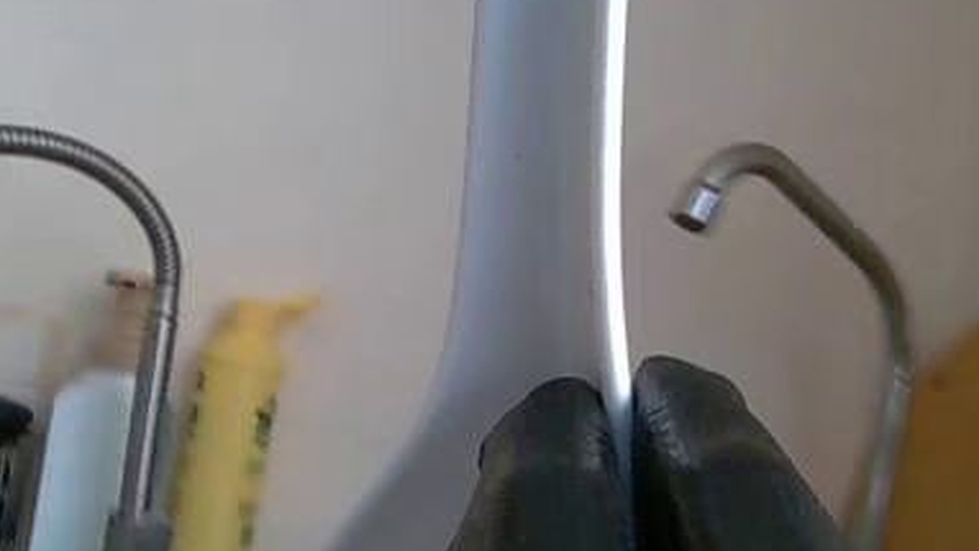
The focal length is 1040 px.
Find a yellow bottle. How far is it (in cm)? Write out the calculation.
Location: (229, 454)
Edges: (186, 439), (265, 460)
Size in pixels = sqrt((265 - 186)^2 + (460 - 439)^2) = 82 px
True size: about 4.7 cm
Distance = focal length * true size / size in pixels = 1040 * 4.7 / 82 = 59.6 cm
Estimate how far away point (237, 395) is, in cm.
60.9
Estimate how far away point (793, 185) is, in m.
0.596
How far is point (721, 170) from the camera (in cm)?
55.9
